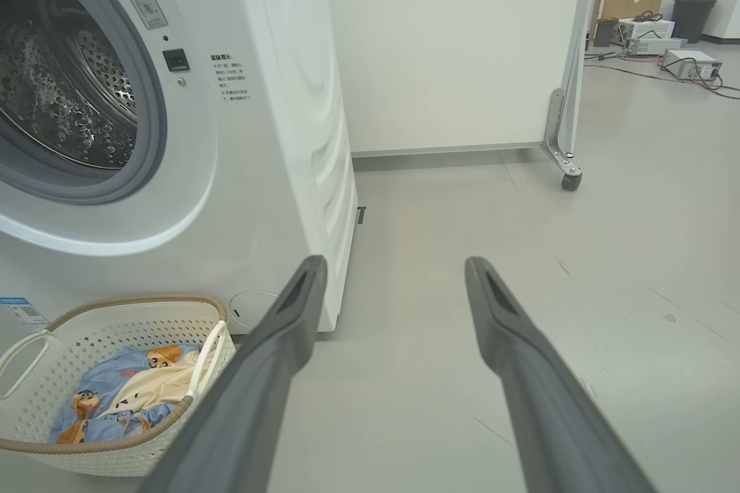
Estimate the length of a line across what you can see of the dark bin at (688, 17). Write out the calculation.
Real size: about 22.9 cm
Opposite edges: (671, 15), (707, 20)
Size in pixels = sqrt((707 - 671)^2 + (20 - 15)^2) = 36 px
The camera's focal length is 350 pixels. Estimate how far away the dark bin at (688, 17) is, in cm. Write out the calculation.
Depth = focal length * real size / size in pixels = 350 * 22.9 / 36 = 222.6 cm
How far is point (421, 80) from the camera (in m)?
0.881
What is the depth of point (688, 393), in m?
0.458
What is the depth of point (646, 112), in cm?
129.0
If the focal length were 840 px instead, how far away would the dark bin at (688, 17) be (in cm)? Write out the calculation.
Depth = focal length * real size / size in pixels = 840 * 22.9 / 36 = 534.3 cm
